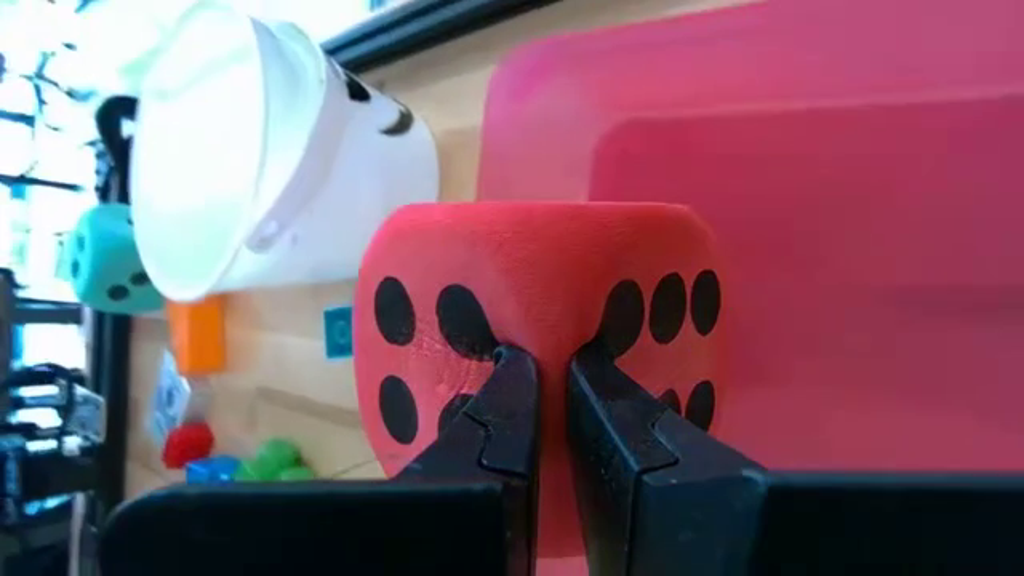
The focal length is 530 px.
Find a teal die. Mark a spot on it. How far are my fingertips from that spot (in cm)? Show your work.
Where the fingertips would meet: at (562, 375), depth ≈ 10.9 cm
Teal die: at (108, 277), depth ≈ 47.0 cm
Forward = object depth - fingertip depth = 47.0 - 10.9 = 36.1 cm
Right of the fingertips ≈ -37.7 cm
Down from the fingertips ≈ -2.6 cm
Distance = √(forward² + right² + down²) = √(36.1² + (-37.7)² + (-2.6)²) = 52.3 cm
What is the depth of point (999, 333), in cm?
15.6
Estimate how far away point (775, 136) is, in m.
0.19
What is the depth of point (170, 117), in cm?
29.2
